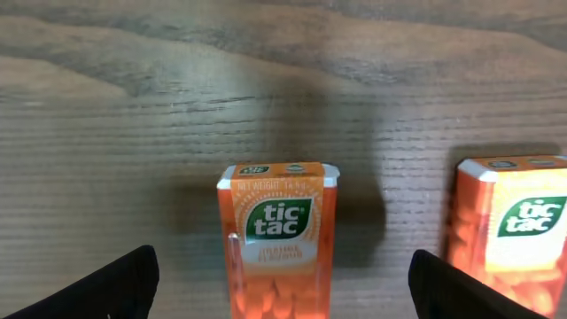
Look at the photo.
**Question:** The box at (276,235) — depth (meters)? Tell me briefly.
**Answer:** The box at (276,235) has a depth from the camera of 0.094 meters.

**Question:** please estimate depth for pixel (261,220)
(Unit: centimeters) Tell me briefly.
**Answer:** Pixel (261,220) appears at a camera distance of 9.2 centimeters.

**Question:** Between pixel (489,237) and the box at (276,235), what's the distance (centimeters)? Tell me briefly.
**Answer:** Measured in 3D, the distance from pixel (489,237) to the box at (276,235) is 7.1 centimeters.

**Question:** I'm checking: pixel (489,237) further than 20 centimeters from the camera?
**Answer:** no

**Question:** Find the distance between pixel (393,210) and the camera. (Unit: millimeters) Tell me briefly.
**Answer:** In camera coordinates, pixel (393,210) has a depth of 109 millimeters.

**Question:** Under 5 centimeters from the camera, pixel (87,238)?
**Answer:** no

